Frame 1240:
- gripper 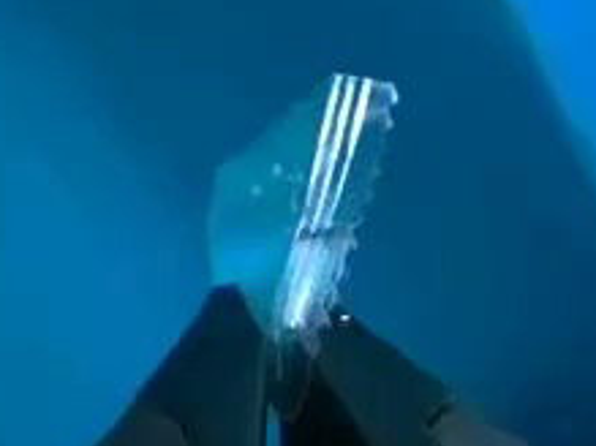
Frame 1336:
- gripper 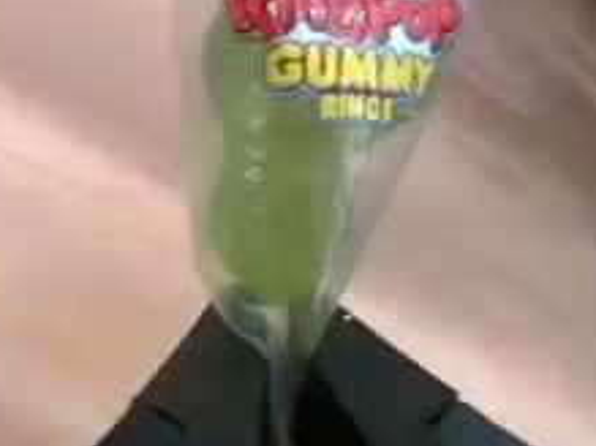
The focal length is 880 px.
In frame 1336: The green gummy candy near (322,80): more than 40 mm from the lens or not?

yes

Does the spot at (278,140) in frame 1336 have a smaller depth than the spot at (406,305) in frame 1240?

yes

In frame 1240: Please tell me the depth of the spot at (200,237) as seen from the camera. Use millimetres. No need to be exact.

200 mm

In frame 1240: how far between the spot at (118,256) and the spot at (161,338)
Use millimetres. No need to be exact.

22 mm

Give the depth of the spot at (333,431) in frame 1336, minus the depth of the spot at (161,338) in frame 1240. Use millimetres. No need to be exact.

-129 mm

